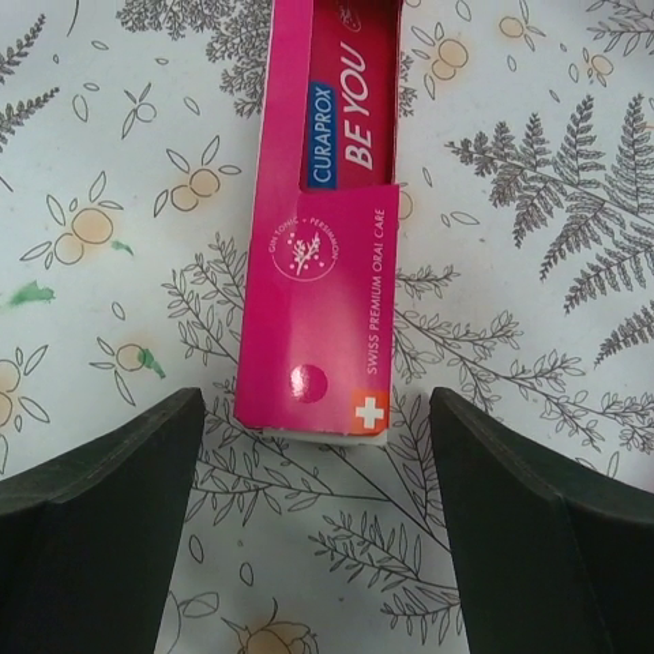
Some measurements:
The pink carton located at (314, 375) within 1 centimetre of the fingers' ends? no
